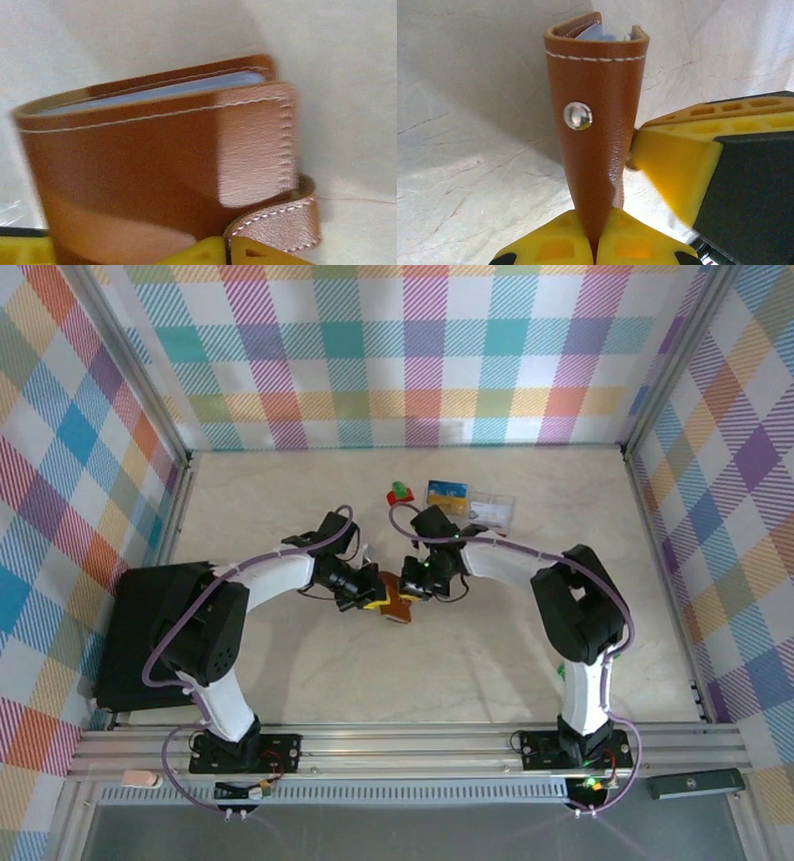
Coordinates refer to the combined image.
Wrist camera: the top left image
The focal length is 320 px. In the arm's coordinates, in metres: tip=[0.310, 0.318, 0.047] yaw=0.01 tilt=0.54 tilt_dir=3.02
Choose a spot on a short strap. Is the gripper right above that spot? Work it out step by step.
Short strap: pixel (280, 219)
Spot straight below the gripper: (276, 196)
Error right in the picture ≈ 0.011 m
Error up in the picture ≈ 0.009 m, ignoring height (the point only appears below the landing spot because of the viewpoint)
Picture right, in the arm's axes = (cos(yaw), sin(yaw)) = (cos(0.01), sin(0.01)) = (1.000, 0.010)
Picture up, in the arm's axes = (-sin(yaw), cos(yaw)) = (-0.010, 1.000)
Move = error right · picture right + error up · picture up = 0.011 · (1.000, 0.010) + 0.009 · (-0.010, 1.000) = (0.011, 0.009) m
New position = tip + move = (0.310, 0.318) + (0.011, 0.009) = (0.321, 0.327) m
Length of the move = √(0.011² + 0.009²) = 0.014 m
Lined up (within 0.02 m)? 0.014 < 0.02, so yes
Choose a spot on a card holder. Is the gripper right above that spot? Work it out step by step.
Card holder: pixel (154, 174)
Spot straight below the gripper: (276, 196)
Error right in the picture ≈ -0.017 m
Error up in the picture ≈ 0.026 m
Picture right, in the arm's axes = (cos(yaw), sin(yaw)) = (cos(0.01), sin(0.01)) = (1.000, 0.010)
Picture up, in the arm's axes = (-sin(yaw), cos(yaw)) = (-0.010, 1.000)
Move = error right · picture right + error up · picture up = -0.017 · (1.000, 0.010) + 0.026 · (-0.010, 1.000) = (-0.017, 0.026) m
New position = tip + move = (0.310, 0.318) + (-0.017, 0.026) = (0.293, 0.344) m
Length of the move = √((-0.017)² + 0.026²) = 0.031 m
Lined up (within 0.02 m)? 0.031 ≥ 0.02, so no
